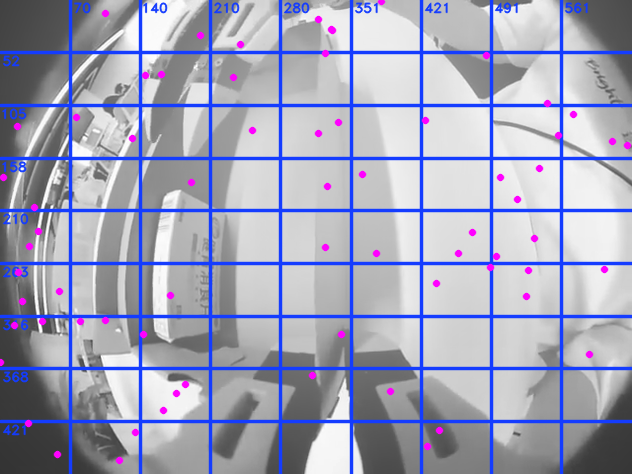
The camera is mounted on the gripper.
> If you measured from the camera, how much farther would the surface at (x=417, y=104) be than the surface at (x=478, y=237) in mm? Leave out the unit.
36
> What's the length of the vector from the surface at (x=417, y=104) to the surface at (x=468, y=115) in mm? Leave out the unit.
57
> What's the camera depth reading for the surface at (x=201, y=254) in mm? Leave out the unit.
154
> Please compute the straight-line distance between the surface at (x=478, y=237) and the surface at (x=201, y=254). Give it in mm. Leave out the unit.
225
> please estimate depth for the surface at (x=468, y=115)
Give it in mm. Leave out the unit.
152
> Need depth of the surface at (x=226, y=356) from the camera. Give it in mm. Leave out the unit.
125
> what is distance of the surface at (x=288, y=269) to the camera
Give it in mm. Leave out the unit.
162
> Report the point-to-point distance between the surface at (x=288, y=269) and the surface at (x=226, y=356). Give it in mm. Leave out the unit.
87
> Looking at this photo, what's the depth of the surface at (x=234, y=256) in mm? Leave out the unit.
178
